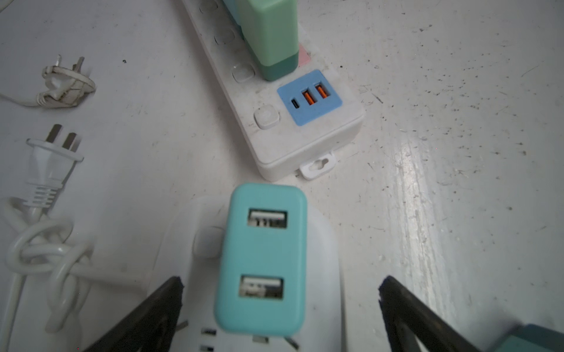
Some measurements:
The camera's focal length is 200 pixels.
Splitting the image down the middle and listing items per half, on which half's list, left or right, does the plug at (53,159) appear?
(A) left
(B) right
(A) left
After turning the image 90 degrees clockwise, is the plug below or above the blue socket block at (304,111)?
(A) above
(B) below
(A) above
